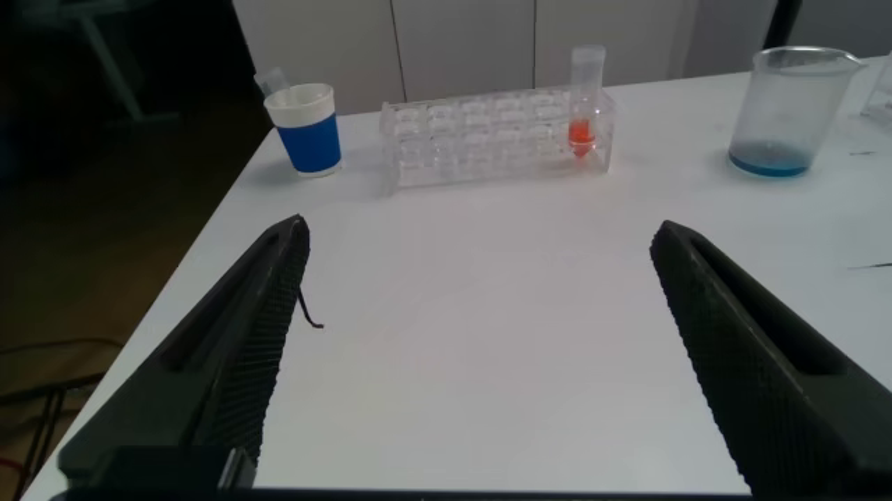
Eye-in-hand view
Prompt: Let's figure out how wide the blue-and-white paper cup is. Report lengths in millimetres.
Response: Approx. 62mm.

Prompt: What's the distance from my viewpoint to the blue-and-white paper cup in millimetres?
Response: Approx. 498mm.

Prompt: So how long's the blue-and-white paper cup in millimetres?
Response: Approx. 109mm.

